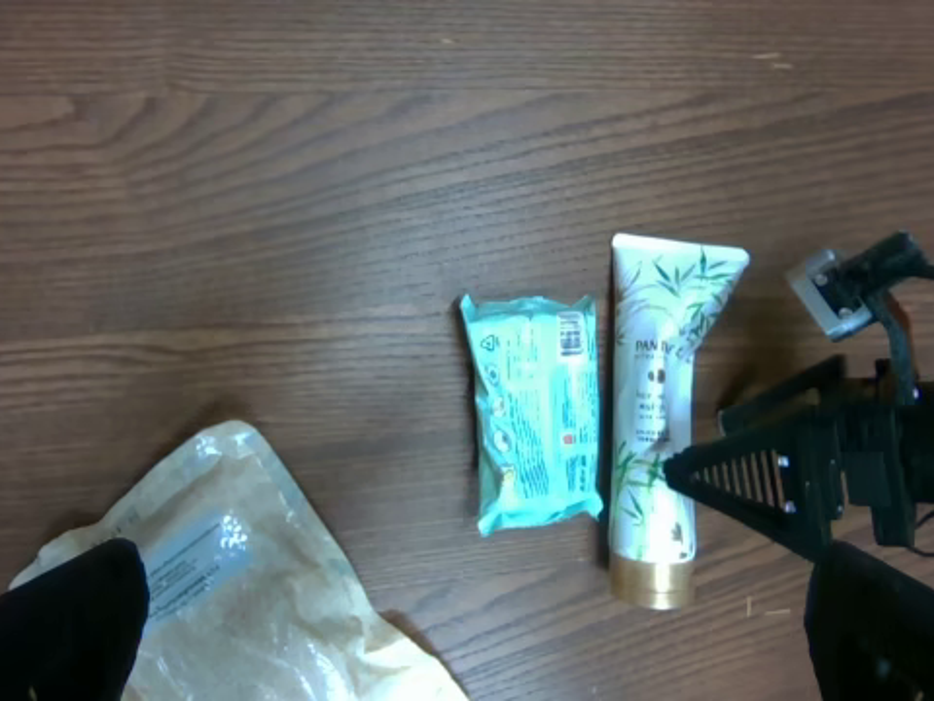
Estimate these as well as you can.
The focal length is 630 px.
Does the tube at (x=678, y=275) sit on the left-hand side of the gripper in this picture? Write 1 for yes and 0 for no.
0
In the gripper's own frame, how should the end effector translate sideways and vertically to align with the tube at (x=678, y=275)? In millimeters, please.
Shift 120 mm right and 47 mm down.
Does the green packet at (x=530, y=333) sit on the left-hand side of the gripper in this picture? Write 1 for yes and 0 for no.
0
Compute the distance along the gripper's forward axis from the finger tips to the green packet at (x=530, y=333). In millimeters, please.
245 mm in the pointing direction.
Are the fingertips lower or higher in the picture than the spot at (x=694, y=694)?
The fingertips are higher in the picture.
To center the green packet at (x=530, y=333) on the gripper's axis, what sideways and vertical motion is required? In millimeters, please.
Move 35 mm right and 71 mm down.
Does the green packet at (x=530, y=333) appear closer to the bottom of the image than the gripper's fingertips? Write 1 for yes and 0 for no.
0.
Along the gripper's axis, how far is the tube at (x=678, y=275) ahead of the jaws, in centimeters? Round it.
Something like 27 cm.
